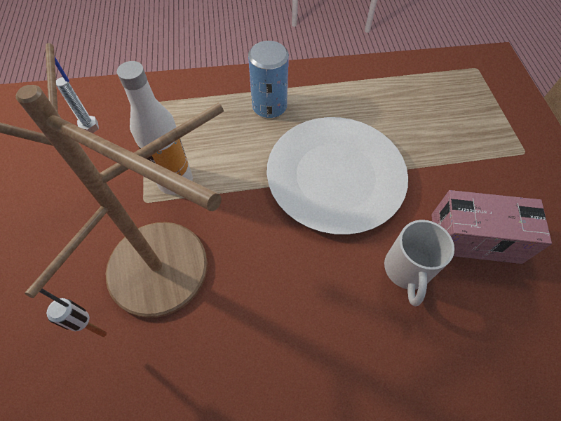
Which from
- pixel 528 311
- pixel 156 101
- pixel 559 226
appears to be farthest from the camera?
pixel 559 226

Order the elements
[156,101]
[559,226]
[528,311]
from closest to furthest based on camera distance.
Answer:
1. [156,101]
2. [528,311]
3. [559,226]

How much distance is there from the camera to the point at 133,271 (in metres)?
0.565

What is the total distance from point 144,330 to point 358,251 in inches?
12.94

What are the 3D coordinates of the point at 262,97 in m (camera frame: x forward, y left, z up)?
(0.679, 0.031, 0.195)

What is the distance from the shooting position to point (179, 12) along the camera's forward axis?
6.847ft

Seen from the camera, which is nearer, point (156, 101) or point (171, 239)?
point (156, 101)

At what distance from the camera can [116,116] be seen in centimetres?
72.6

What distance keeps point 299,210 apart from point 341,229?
72 mm

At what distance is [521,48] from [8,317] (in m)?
2.347

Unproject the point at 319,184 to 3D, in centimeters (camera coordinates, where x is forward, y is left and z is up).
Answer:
(65.3, -6.5, 4.4)

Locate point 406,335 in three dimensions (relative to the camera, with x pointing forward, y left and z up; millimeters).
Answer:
(540, -173, -171)

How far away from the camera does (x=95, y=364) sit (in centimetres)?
51.8

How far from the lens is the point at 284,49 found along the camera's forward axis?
2.094ft

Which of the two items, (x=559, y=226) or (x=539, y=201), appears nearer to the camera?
(x=539, y=201)

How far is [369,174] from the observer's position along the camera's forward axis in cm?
66.3

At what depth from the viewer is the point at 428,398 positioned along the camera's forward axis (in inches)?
19.76

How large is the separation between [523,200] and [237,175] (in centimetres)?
43.5

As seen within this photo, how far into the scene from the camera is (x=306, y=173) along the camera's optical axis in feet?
2.175

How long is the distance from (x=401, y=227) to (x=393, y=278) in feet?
0.301

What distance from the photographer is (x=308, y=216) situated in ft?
2.008

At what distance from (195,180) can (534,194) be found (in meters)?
0.564
